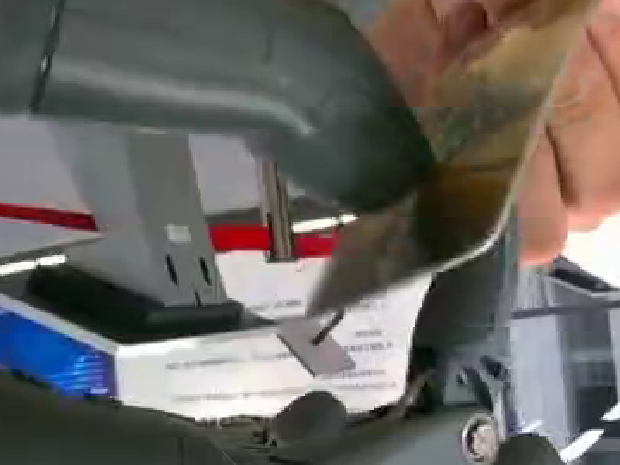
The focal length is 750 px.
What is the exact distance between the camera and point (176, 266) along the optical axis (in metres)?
1.243

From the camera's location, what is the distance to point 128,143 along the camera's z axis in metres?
1.227

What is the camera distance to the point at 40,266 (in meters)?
1.269

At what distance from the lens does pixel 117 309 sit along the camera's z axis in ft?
3.687

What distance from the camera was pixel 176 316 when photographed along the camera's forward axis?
1197mm
